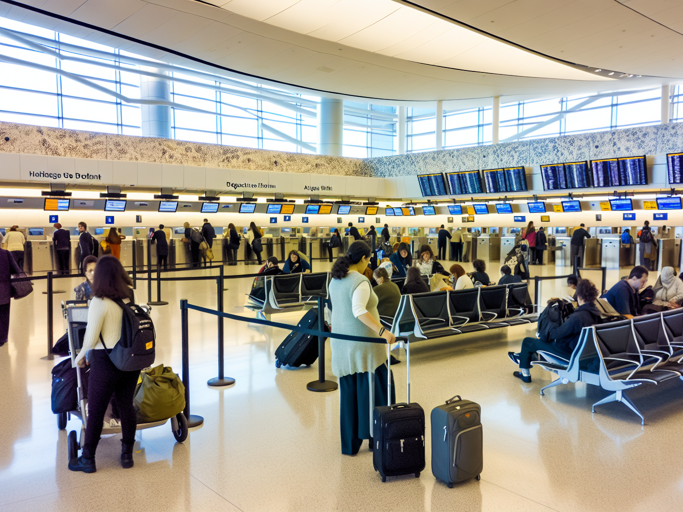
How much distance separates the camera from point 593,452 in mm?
3624

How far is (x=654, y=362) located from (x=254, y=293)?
5.79 meters

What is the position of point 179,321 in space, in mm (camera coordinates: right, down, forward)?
(-2477, 1004, 8671)

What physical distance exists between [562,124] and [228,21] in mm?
21516

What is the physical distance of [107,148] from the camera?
56.3ft

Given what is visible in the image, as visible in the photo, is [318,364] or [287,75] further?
[287,75]

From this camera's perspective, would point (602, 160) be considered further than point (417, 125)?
No

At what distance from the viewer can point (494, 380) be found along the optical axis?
17.6ft

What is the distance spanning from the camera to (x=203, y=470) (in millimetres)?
3509

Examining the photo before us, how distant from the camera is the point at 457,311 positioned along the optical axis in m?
6.50

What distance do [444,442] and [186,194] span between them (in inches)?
691

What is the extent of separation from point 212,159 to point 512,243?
11081 mm

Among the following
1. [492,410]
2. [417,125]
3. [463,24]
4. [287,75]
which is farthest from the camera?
[417,125]

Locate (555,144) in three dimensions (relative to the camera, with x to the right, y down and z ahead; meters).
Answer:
(6.72, -3.52, 16.86)

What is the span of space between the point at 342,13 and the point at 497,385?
11.1m

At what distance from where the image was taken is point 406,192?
22.5 meters

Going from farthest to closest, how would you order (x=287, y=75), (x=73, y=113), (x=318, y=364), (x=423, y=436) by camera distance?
(x=73, y=113)
(x=287, y=75)
(x=318, y=364)
(x=423, y=436)

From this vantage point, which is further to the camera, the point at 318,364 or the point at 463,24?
the point at 463,24

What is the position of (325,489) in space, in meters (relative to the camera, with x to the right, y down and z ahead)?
(-0.09, 1.35, 3.21)

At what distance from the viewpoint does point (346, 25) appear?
14.2 m

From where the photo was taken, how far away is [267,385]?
5353 mm

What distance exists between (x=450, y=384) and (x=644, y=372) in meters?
1.70

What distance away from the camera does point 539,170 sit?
17411 mm
